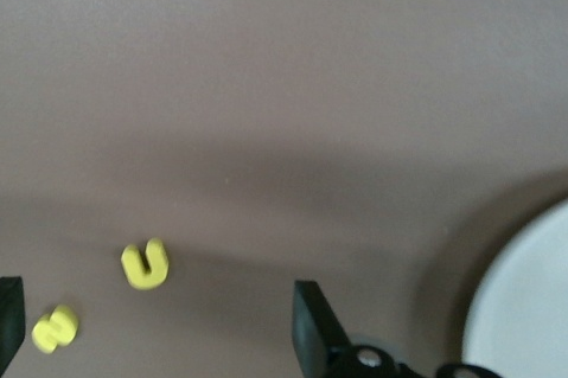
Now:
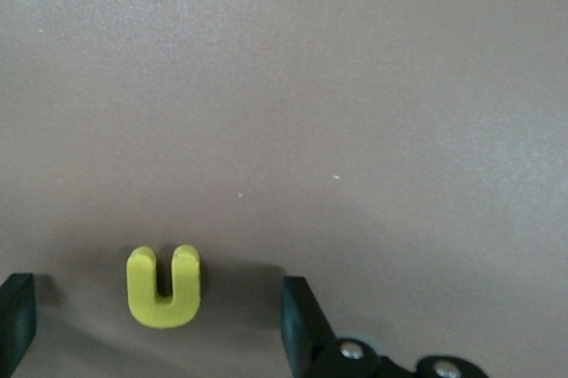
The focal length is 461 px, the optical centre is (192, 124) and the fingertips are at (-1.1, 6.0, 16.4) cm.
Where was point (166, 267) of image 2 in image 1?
[146, 251]
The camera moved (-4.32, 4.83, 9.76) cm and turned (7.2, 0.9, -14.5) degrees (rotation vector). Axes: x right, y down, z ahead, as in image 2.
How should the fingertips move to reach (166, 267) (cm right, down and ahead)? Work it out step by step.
Match in image 1: (146, 251)
Lens distortion: small
With the camera's turn undone = (146, 251) rotated by (-7.2, -0.9, 14.5) degrees = (97, 298)
Disparity in x = 97 - 166 = -69 px
Pixels from centre = 97 - 192 = -95 px
Depth = (focal length × move right - pixels from centre × move ahead) / disparity = (461 × (-4.32) - (-95) × 9.76) / (-69) = (-1991.52 - (-927.2)) / (-69) = -1064.32 / (-69) = 15.4 cm
Right of the camera = (x - centre x) × depth / focal length = (166 - 192) × 15.4 / 461 = -0.9 cm
Down from the camera = (y - centre y) × depth / focal length = (267 - 124) × 15.4 / 461 = 4.8 cm
From the fingertips = (right, down, depth) - fingertips = (-0.9, 4.8, 15.4) - (-1.1, 6.0, 16.4) = (0.2, -1.2, -1.0) cm
Would the fingertips close on that exact spot? maybe
